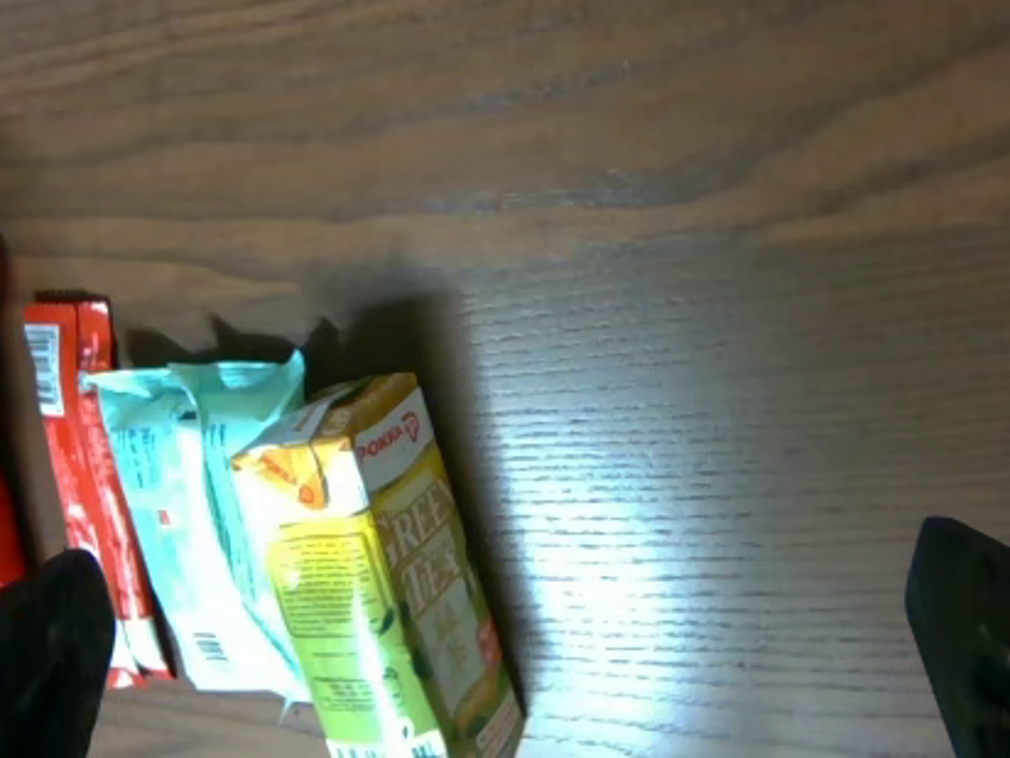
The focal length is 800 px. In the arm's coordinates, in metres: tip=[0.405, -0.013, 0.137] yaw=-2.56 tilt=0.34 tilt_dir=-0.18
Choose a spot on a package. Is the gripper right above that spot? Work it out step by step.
Package: at (339, 474)
Going straight down, the gripper lands at: (616, 337)
Gap right in the image: about -0.066 m
Gap up in the image: about -0.030 m
Image right, in the arm's axes = (cos(yaw), sin(yaw)) = (cos(-2.56), sin(-2.56)) = (-0.836, -0.549)
Image up, in the arm's axes = (-sin(yaw), cos(yaw)) = (0.549, -0.836)
Move = gap right * image right + gap up * image up = -0.066 * (-0.836, -0.549) + (-0.030) * (0.549, -0.836) = (0.039, 0.061) m
Target = tip + move = (0.405, -0.013) + (0.039, 0.061) = (0.444, 0.048) m
Length of the move = sqrt(0.039^2 + 0.061^2) = 0.072 m
Lined up (within 0.02 m)? 0.072 >= 0.02, so no
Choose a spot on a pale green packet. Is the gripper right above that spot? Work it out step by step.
Pale green packet: at (187, 413)
Going straight down, the gripper lands at: (616, 337)
Gap right in the image: about -0.132 m
Gap up in the image: about -0.028 m
Image right, in the arm's axes = (cos(yaw), sin(yaw)) = (cos(-2.56), sin(-2.56)) = (-0.836, -0.549)
Image up, in the arm's axes = (-sin(yaw), cos(yaw)) = (0.549, -0.836)
Move = gap right * image right + gap up * image up = -0.132 * (-0.836, -0.549) + (-0.028) * (0.549, -0.836) = (0.095, 0.096) m
Target = tip + move = (0.405, -0.013) + (0.095, 0.096) = (0.500, 0.083) m
Length of the move = sqrt(0.095^2 + 0.096^2) = 0.135 m
Lined up (within 0.02 m)? 0.135 >= 0.02, so no
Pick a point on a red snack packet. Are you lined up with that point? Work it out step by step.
Red snack packet: at (67, 329)
Going straight down, the gripper lands at: (616, 337)
Gap right in the image: about -0.192 m
Gap up in the image: about -0.008 m
Image right, in the arm's axes = (cos(yaw), sin(yaw)) = (cos(-2.56), sin(-2.56)) = (-0.836, -0.549)
Image up, in the arm's axes = (-sin(yaw), cos(yaw)) = (0.549, -0.836)
Move = gap right * image right + gap up * image up = -0.192 * (-0.836, -0.549) + (-0.008) * (0.549, -0.836) = (0.156, 0.112) m
Target = tip + move = (0.405, -0.013) + (0.156, 0.112) = (0.561, 0.099) m
Length of the move = sqrt(0.156^2 + 0.112^2) = 0.192 m
Lined up (within 0.02 m)? 0.192 >= 0.02, so no
